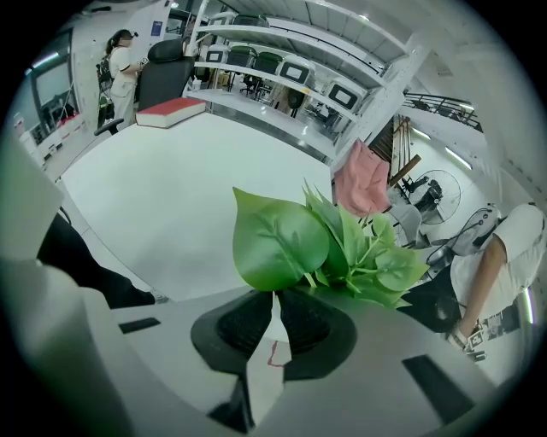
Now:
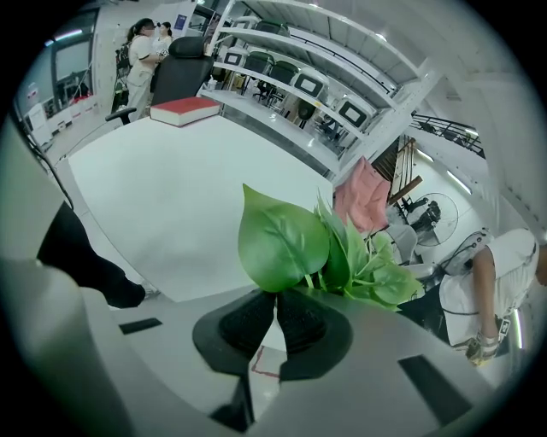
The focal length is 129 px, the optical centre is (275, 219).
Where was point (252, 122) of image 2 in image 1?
[242, 117]
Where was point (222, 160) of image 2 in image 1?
[213, 156]
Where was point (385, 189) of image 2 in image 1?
[385, 171]
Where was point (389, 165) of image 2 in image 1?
[386, 146]
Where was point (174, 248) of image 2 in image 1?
[173, 250]
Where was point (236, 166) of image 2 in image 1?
[228, 161]
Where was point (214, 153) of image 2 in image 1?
[204, 150]
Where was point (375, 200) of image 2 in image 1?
[375, 182]
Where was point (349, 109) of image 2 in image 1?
[339, 92]
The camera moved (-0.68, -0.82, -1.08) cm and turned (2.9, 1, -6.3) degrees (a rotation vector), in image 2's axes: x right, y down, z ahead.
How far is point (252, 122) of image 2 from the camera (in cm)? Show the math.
Match in image 1: (242, 117)
Lens distortion: too large to triangulate
Depth ≈ 194.2 cm
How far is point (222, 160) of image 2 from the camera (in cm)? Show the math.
Match in image 1: (213, 156)
Lens distortion: too large to triangulate
Depth ≈ 34.3 cm
